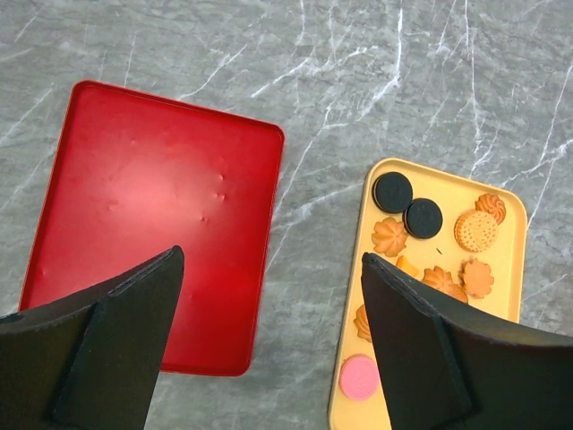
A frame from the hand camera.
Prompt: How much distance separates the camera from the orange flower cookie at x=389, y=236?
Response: 0.376 m.

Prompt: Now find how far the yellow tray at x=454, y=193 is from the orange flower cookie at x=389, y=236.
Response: 0.110 m.

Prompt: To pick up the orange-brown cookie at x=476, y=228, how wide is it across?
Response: 0.051 m.

